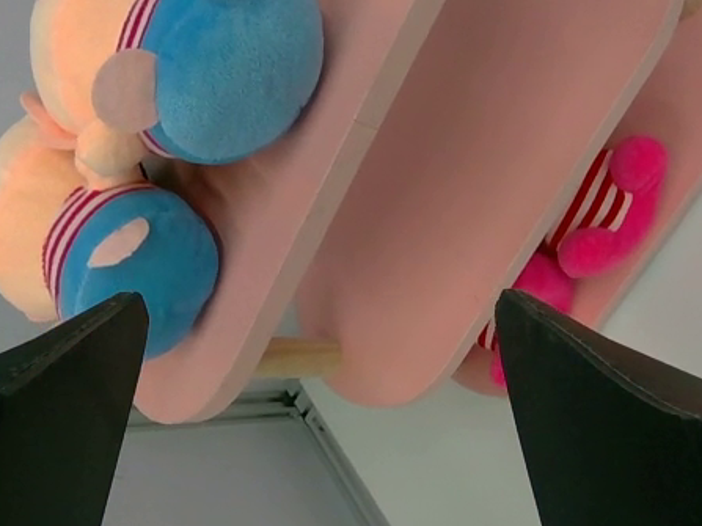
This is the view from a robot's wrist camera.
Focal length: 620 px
<question>hey which is further back, the spot at pixel x=299, y=448 or the spot at pixel x=534, y=32
Answer in a sentence.</question>
<answer>In this photo, of the spot at pixel x=299, y=448 and the spot at pixel x=534, y=32, the more distant one is the spot at pixel x=299, y=448.</answer>
<question>Estimate how far from the lens the spot at pixel x=164, y=137 is. A rough figure will do. Answer in a sentence.</question>
<answer>The spot at pixel x=164, y=137 is at a depth of 9 inches.</answer>
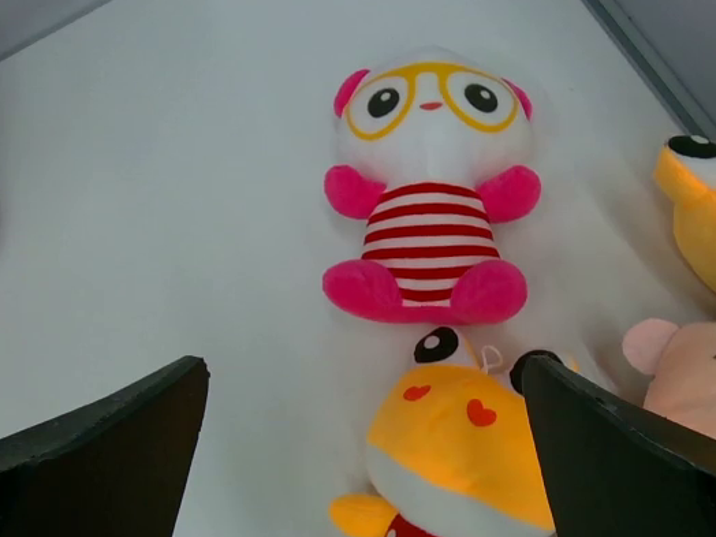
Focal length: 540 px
<question>hey which is further back, the spot at pixel x=47, y=47 or the spot at pixel x=596, y=254
Answer in a sentence.</question>
<answer>In this photo, of the spot at pixel x=47, y=47 and the spot at pixel x=596, y=254, the more distant one is the spot at pixel x=47, y=47.</answer>
<question>Estimate how far from the lens the spot at pixel x=439, y=381 is. A rough figure will do. Answer in a sentence.</question>
<answer>The spot at pixel x=439, y=381 is at a depth of 11 inches.</answer>
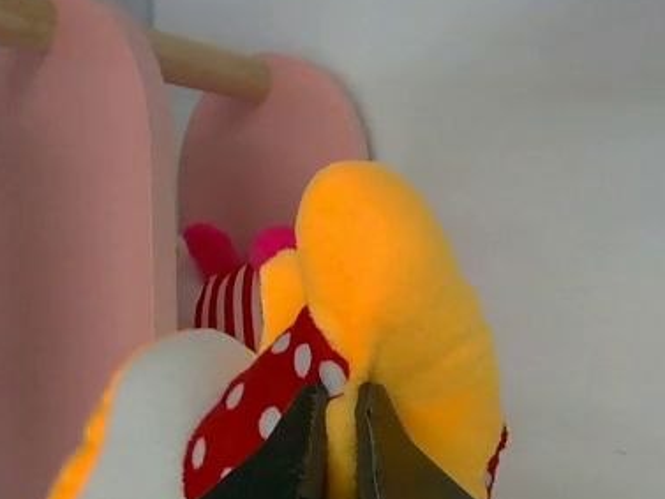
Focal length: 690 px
<question>Estimate how far from the lens the spot at pixel x=618, y=448 is. A rough figure will do. Answer in a sentence.</question>
<answer>The spot at pixel x=618, y=448 is at a depth of 15 inches.</answer>
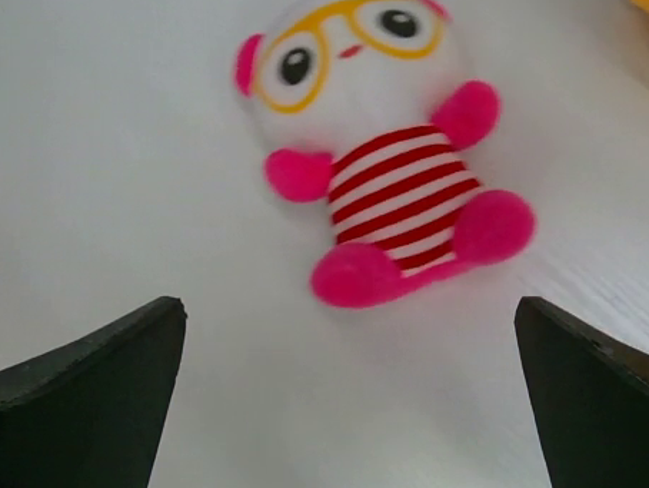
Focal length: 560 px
<question>Estimate how far from the lens the spot at pixel x=47, y=438 is. A rough figure will do. Answer in a sentence.</question>
<answer>The spot at pixel x=47, y=438 is at a depth of 3 inches.</answer>
